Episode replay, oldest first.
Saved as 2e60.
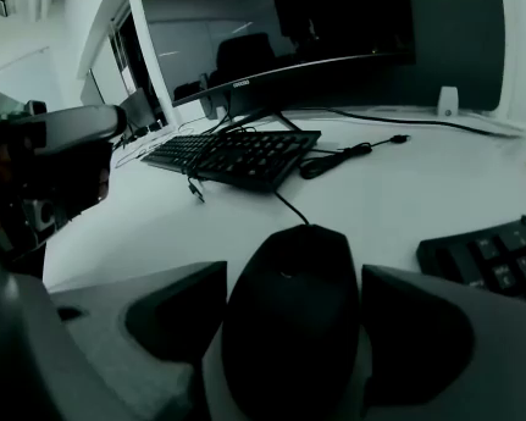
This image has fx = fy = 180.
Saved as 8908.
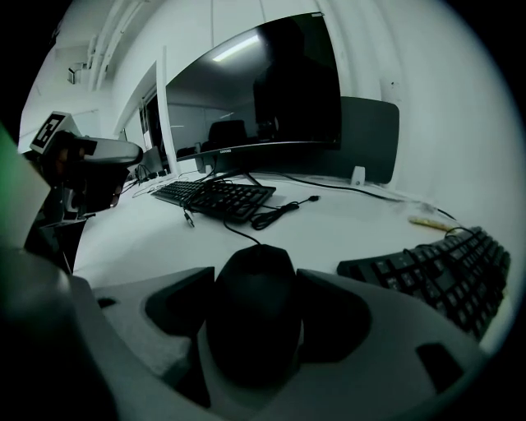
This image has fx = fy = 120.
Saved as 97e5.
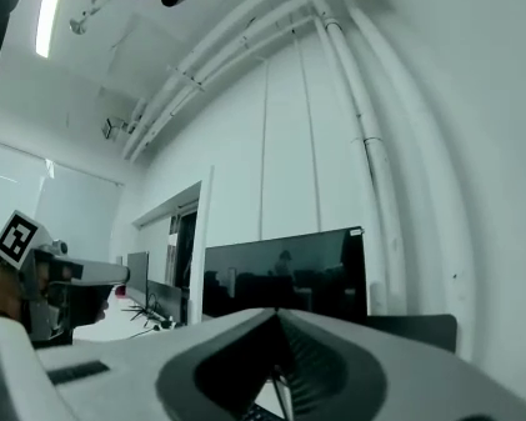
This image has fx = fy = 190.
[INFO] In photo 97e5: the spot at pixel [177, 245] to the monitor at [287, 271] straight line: 1666 millimeters
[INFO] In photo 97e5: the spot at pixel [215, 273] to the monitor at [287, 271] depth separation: 219 millimeters
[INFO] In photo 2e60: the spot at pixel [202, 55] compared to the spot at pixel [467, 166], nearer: the spot at pixel [467, 166]
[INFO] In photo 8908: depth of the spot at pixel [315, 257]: 133 millimeters
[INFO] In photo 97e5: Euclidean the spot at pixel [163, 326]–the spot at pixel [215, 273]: 590 millimeters
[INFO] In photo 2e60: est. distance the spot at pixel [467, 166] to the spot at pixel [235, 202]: 273 millimeters
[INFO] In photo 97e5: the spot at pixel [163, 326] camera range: 900 millimeters
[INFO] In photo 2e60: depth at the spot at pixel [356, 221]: 141 millimeters
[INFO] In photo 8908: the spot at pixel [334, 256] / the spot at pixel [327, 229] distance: 51 millimeters
